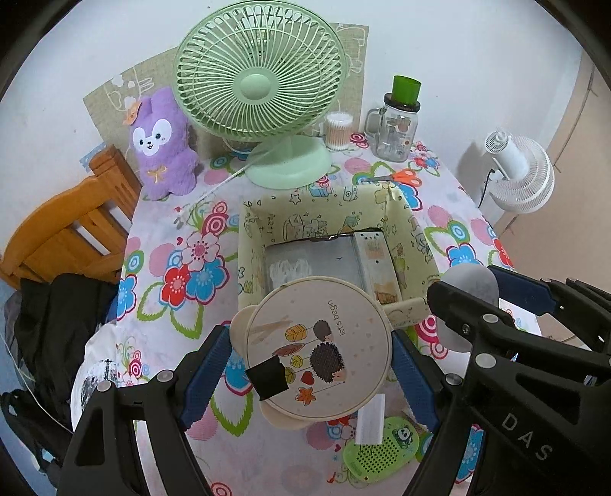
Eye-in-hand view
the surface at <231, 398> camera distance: 24.8 cm
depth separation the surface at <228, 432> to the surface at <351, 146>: 25.6 cm
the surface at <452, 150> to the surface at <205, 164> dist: 77.0 cm
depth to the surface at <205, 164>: 47.0 cm
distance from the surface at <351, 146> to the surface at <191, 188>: 36.4 cm
